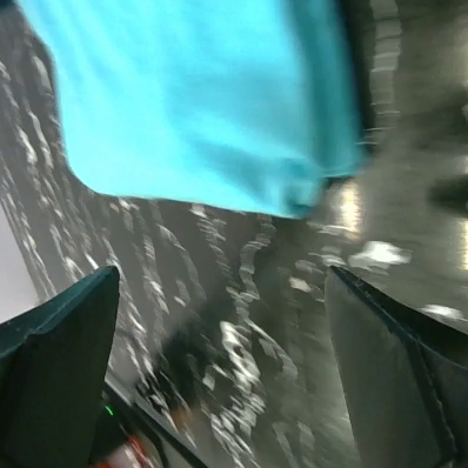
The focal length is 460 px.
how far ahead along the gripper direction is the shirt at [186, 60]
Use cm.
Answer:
7.6 cm
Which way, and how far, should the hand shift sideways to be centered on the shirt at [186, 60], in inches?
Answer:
left: 0.5 in
